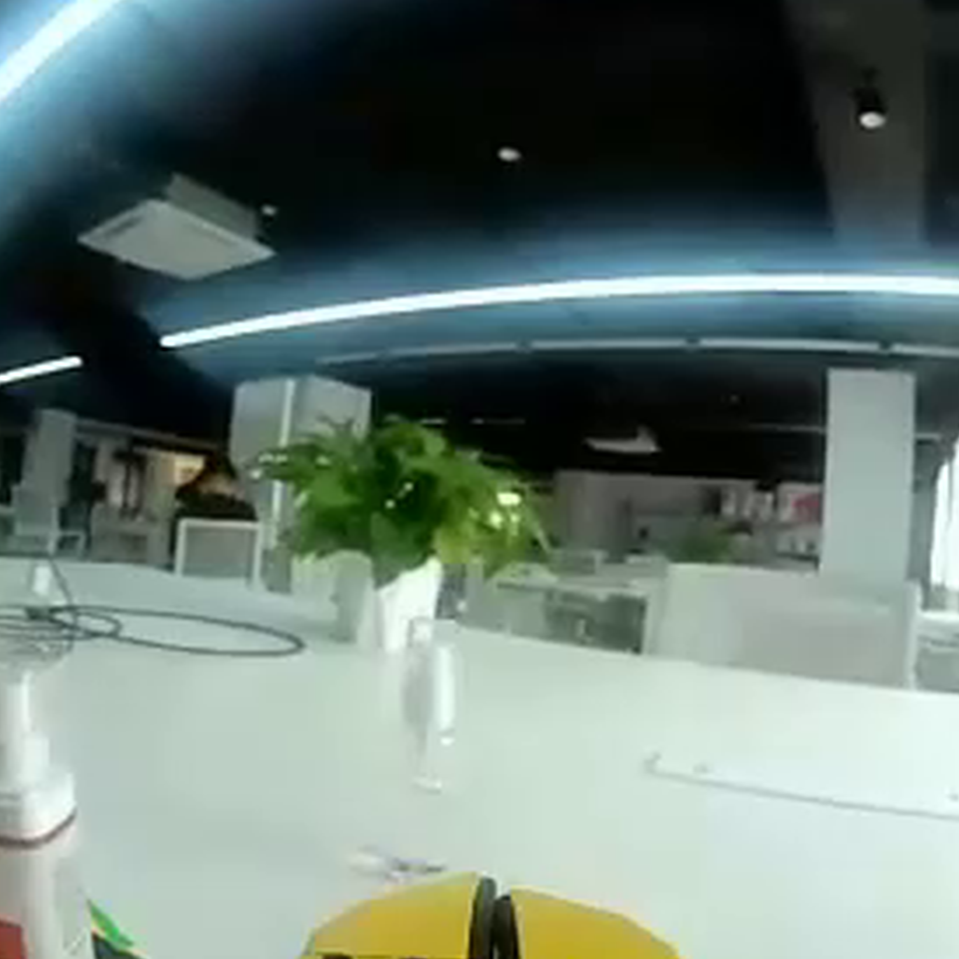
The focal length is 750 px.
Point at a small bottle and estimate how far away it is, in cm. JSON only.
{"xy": [12, 806], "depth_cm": 12.6}
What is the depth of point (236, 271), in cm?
411.2
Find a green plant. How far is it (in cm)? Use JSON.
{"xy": [393, 491], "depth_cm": 91.6}
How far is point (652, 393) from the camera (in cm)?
513.3
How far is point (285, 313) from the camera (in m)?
4.56
